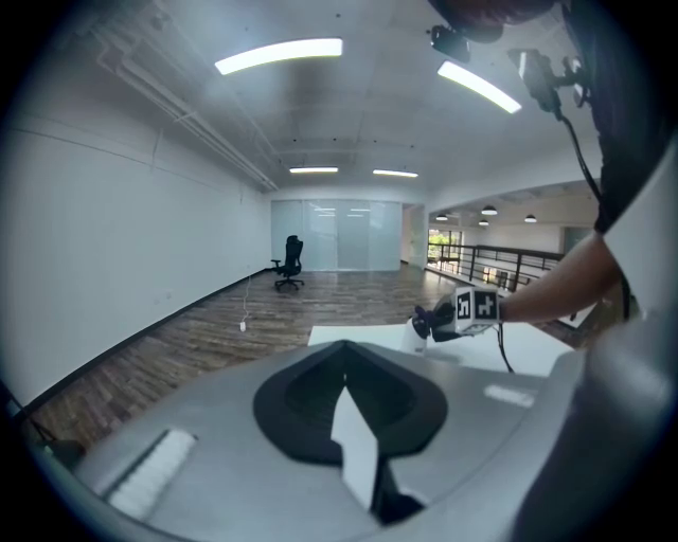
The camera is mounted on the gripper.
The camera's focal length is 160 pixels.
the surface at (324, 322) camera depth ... 76.3 in
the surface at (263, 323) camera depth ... 72.2 in
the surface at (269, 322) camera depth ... 73.8 in
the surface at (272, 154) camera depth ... 132.4 in
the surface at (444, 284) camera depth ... 133.0 in
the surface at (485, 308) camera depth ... 8.8 in
